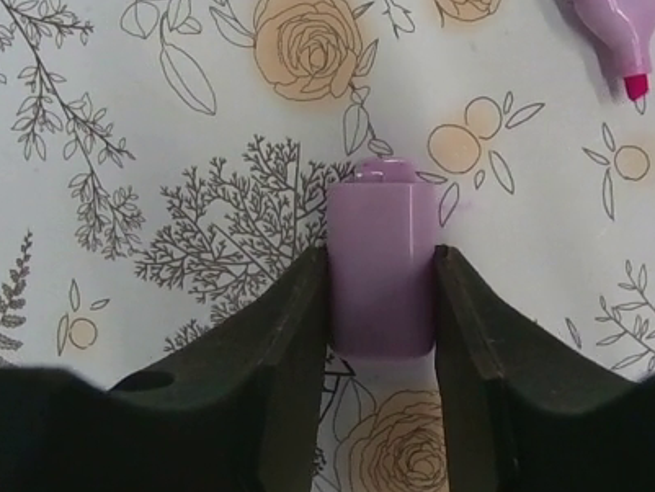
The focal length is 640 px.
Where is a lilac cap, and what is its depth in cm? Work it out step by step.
Location: (381, 214)
Edge pixels: (382, 159), (382, 358)
Span in the image = 358 − 159 = 199 px
Actual span ≈ 4.3 cm
Depth = focal length × actual span ÷ span in the image = 640 × 4.3 ÷ 199 = 13.8 cm
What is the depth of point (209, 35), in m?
0.155
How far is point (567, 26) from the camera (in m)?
0.151
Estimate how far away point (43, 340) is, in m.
0.158
